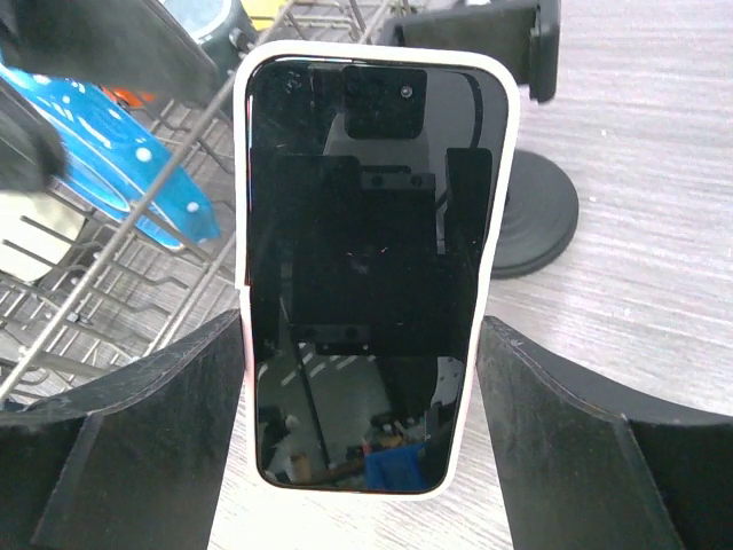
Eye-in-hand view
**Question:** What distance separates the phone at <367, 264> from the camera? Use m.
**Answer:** Maybe 0.135m.

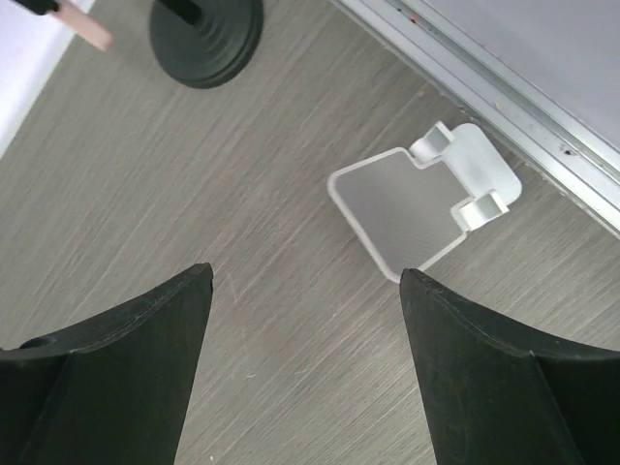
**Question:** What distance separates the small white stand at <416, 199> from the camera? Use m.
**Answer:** Maybe 0.209m.

